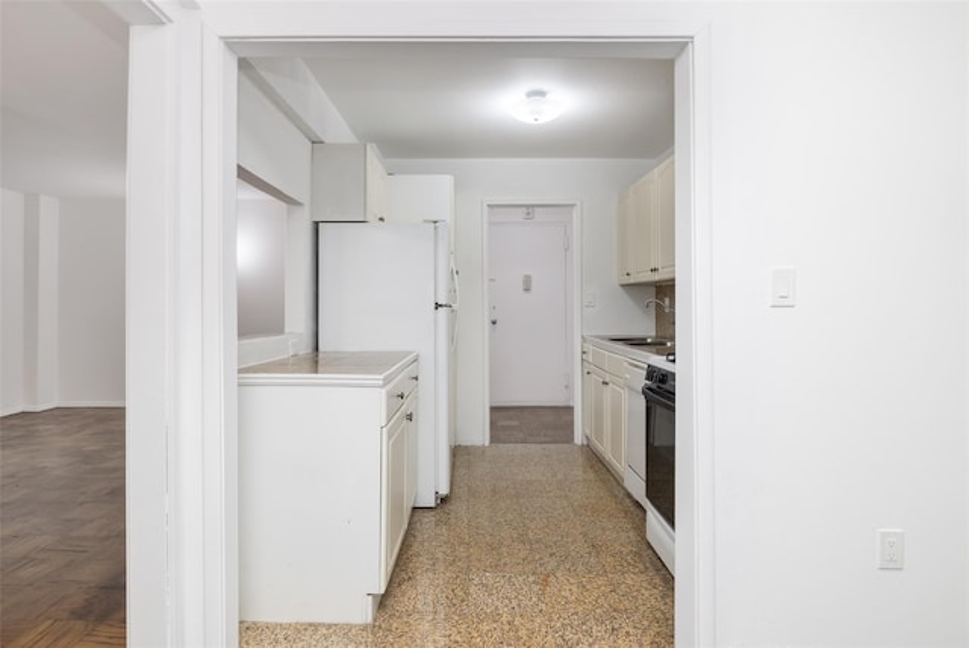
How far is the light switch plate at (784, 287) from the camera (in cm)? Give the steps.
Edges: (783, 267), (783, 307)
Real size ≈ 11.2 cm
Apparent size = 307 - 267 = 40 px
Focal length ≈ 540 px
Depth = focal length · real size / apparent size = 540 · 11.2 / 40 = 151.2 cm
